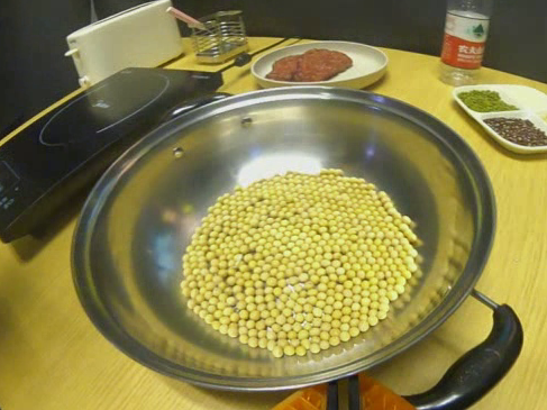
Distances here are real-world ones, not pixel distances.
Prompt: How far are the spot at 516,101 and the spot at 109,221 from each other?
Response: About 0.466 m, straight-line.

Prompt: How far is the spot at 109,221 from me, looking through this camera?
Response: It's 0.231 m away.

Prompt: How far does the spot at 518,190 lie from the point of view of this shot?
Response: Roughly 0.267 m from the viewpoint.

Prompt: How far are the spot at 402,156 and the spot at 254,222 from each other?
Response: Straight line: 0.119 m.

